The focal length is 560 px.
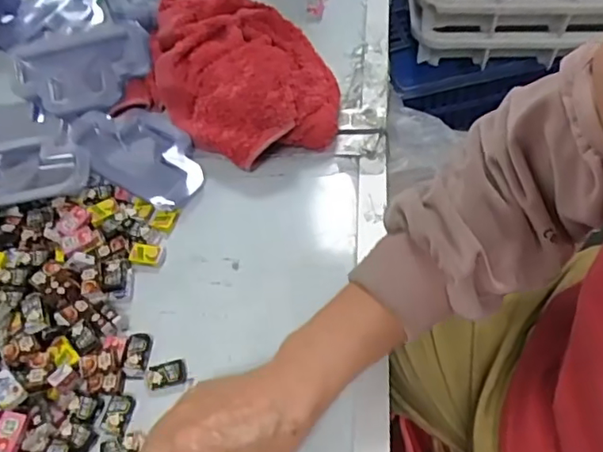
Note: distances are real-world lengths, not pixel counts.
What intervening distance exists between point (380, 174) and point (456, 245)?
0.561ft

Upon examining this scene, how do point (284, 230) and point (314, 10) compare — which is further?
point (314, 10)

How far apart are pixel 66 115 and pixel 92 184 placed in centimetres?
9.4

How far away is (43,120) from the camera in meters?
0.562

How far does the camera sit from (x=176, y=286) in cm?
46.2

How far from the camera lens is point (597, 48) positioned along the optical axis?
301mm

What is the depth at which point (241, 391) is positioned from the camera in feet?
1.119

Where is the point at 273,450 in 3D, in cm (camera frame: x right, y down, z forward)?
(-1.6, 13.1, 33.0)

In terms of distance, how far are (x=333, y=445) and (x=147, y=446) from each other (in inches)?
4.75

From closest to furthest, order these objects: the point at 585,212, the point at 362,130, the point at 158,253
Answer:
the point at 585,212 → the point at 158,253 → the point at 362,130

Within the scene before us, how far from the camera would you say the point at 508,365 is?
0.438 meters

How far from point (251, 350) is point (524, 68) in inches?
26.63

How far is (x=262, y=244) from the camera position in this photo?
47.5 centimetres

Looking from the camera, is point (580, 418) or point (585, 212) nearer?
point (580, 418)

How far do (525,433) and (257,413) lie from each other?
17.7cm

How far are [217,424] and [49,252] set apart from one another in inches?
9.08

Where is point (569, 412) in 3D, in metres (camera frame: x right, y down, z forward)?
(0.142, 0.099, 0.297)

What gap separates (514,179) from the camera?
0.333 m

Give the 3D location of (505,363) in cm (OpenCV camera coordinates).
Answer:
(15.9, 10.8, 43.8)

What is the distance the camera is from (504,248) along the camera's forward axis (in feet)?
1.141

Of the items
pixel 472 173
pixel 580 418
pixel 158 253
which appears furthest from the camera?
pixel 158 253

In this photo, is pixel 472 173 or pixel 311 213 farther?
pixel 311 213

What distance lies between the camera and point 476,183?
1.146 ft
